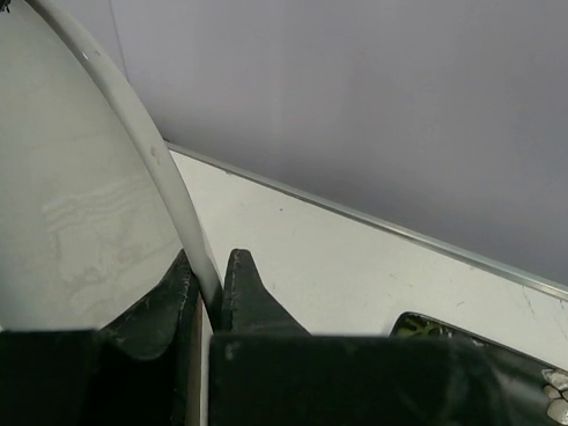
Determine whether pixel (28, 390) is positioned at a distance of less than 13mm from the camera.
no

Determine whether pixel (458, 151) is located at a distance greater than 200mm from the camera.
yes

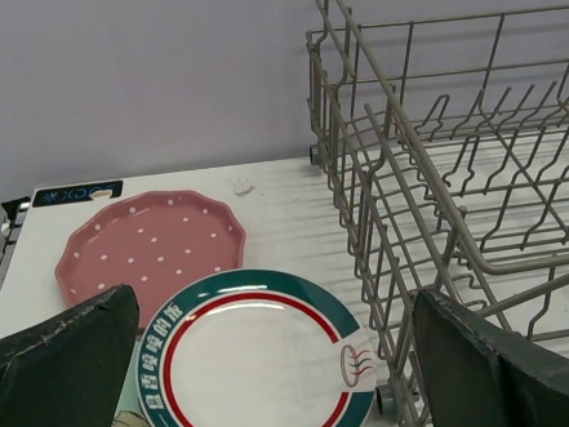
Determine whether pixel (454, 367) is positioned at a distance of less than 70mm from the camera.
no

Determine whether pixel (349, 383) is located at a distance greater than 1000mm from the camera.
no

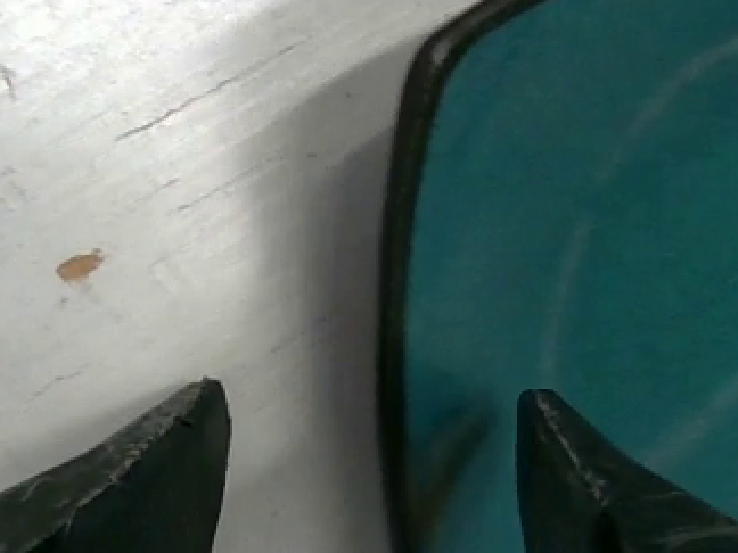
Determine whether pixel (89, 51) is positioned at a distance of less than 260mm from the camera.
yes

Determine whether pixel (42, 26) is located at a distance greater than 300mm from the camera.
no

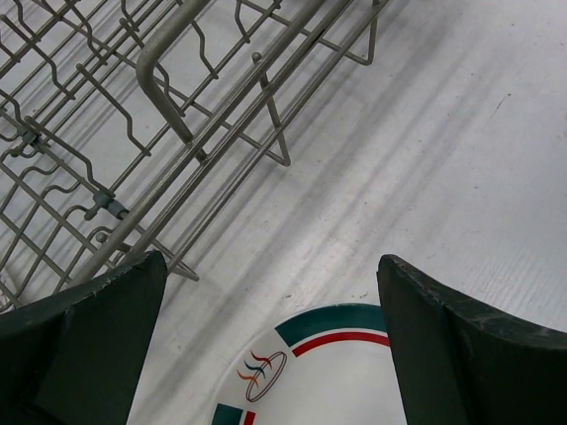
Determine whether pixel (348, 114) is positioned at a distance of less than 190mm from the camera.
no

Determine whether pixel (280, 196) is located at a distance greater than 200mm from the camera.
yes

